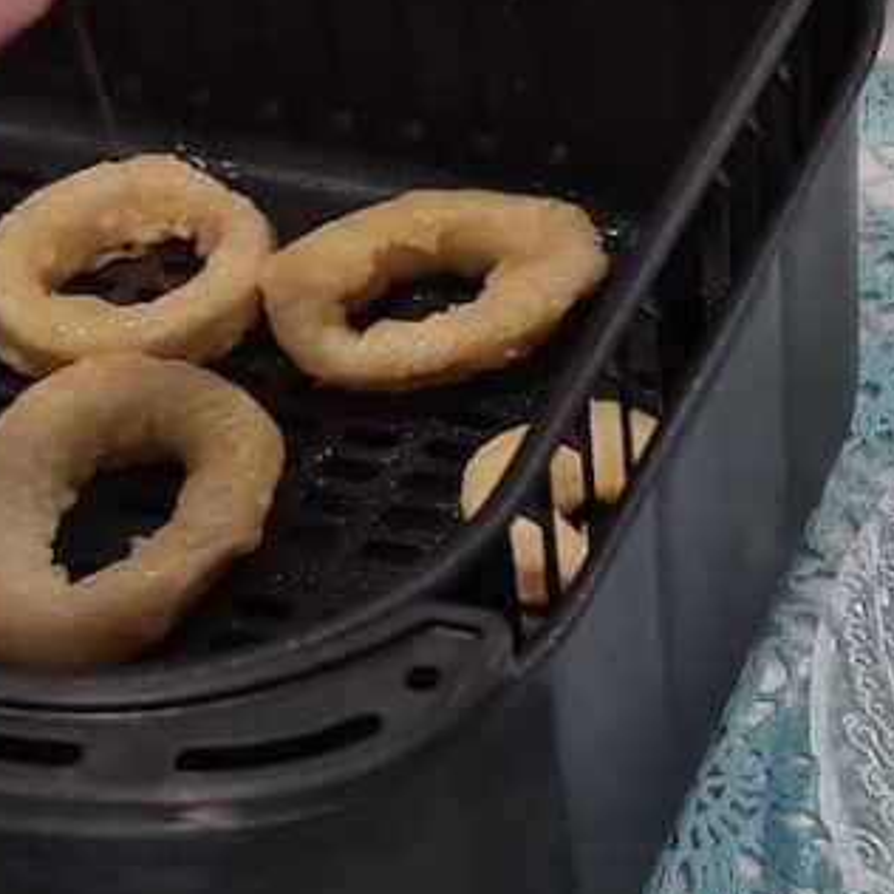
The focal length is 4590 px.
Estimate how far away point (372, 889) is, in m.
0.557
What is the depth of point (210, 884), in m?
0.553
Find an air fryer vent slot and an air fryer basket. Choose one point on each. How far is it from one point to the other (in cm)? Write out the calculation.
Air fryer vent slot: at (278, 748), depth ≈ 55.6 cm
Air fryer basket: at (261, 69), depth ≈ 84.4 cm
Difference in the image plane ≈ 9.7 cm
Depth difference = 84.4 − 55.6 = 28.8 cm
Distance = √(difference in the image plane² + depth difference²) = √(9.7² + 28.8²) = 30.4 cm
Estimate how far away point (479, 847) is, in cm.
56.3
